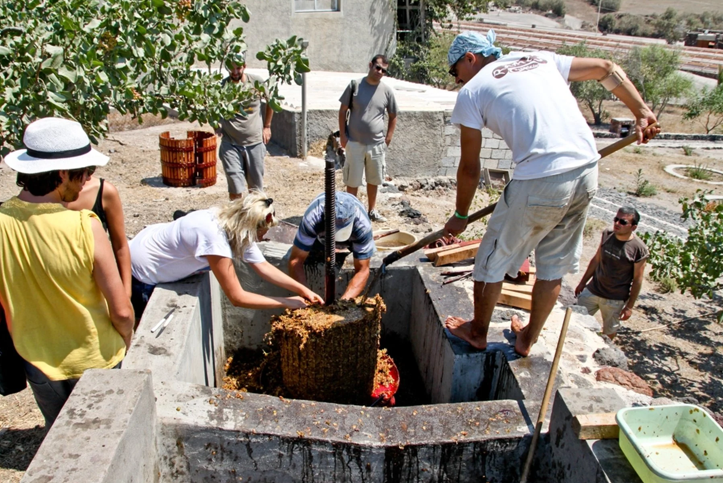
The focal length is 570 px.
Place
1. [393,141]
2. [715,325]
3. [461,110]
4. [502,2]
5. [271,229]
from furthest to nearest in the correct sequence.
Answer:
[502,2], [393,141], [715,325], [271,229], [461,110]

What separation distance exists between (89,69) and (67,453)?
2.03 m

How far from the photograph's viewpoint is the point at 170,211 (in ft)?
23.8

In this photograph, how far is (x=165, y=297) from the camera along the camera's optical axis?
3177 millimetres

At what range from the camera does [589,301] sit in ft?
17.1

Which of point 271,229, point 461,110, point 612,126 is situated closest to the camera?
point 461,110

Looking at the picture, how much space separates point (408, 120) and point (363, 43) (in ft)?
19.8

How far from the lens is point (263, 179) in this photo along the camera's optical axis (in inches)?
303

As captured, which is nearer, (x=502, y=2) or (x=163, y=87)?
(x=163, y=87)

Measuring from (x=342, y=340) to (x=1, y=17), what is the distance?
2.45 m

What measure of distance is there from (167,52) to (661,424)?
320 cm

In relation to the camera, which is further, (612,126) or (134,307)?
(612,126)

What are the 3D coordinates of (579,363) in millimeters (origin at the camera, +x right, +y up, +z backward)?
(1319, -736, -3438)

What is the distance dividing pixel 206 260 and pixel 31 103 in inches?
46.1

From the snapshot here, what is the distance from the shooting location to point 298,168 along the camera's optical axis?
892 cm

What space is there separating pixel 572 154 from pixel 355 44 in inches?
486

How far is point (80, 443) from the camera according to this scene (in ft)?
6.43

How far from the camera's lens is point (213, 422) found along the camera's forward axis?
243 centimetres

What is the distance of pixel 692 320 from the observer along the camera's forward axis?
6594mm

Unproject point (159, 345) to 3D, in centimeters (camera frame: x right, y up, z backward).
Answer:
(-99, -51, -281)

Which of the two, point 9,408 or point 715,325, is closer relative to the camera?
point 9,408

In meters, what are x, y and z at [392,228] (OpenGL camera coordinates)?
(0.39, 0.17, -7.22)

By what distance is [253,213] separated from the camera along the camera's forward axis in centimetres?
307
